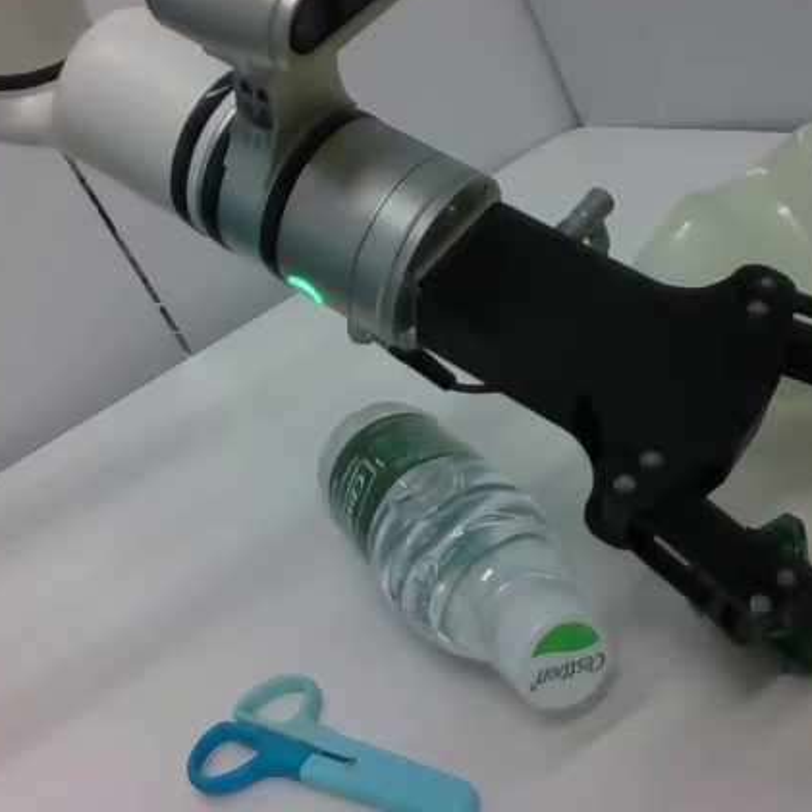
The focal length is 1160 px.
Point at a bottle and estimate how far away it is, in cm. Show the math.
Pixel: (458, 546)
Endpoints: (409, 625), (522, 494)
Size in pixels = √((522 - 409)² + (625 - 494)²) = 173 px
Physical size ≈ 5.7 cm
Distance = focal length × physical size / size in pixels = 1160 × 5.7 / 173 = 38.2 cm
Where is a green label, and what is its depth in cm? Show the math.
Pixel: (396, 444)
Endpoints: (337, 519), (433, 421)
Size in pixels = √((433 - 337)² + (519 - 421)²) = 137 px
Physical size ≈ 5.2 cm
Distance = focal length × physical size / size in pixels = 1160 × 5.2 / 137 = 44.0 cm
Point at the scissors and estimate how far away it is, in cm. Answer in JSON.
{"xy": [297, 749], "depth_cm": 38.8}
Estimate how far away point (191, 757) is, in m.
0.41
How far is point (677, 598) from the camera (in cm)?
38.3
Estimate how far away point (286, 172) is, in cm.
31.7
